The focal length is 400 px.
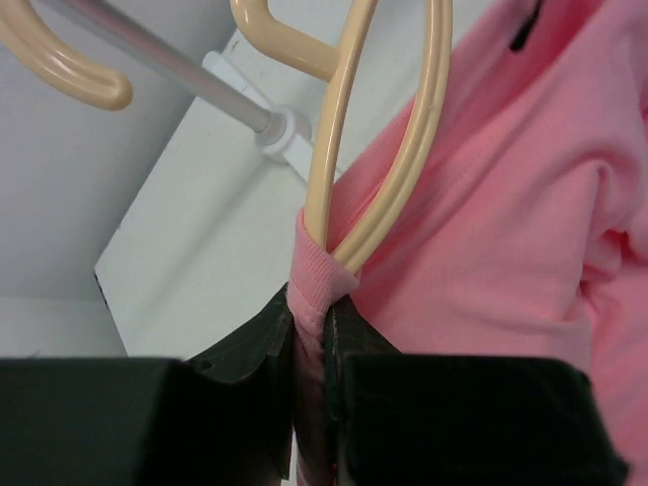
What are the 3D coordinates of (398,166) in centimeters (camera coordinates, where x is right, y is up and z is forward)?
(2.2, 2.3, 11.9)

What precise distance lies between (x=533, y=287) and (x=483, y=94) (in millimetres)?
93

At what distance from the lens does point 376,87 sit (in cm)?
38.8

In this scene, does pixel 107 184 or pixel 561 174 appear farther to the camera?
pixel 107 184

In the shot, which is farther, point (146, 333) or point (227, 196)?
point (146, 333)

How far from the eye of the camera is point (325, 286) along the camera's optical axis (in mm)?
109

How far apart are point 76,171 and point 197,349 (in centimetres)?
33.4

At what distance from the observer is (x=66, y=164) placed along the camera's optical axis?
22.38 inches

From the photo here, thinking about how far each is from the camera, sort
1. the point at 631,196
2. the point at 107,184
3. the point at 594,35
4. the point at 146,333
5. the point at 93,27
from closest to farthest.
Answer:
the point at 594,35 < the point at 631,196 < the point at 93,27 < the point at 146,333 < the point at 107,184

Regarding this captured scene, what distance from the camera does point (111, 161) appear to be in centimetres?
60.1

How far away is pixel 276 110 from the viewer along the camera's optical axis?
1.369ft

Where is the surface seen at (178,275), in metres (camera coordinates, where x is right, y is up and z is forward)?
(-0.190, -0.044, 0.518)

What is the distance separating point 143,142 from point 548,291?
59.7 cm

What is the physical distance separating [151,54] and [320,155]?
24.5 cm

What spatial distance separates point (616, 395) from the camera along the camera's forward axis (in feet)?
0.702

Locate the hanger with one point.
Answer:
(414, 151)

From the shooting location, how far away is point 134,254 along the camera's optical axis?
588 millimetres

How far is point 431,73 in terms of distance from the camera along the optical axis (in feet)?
0.399
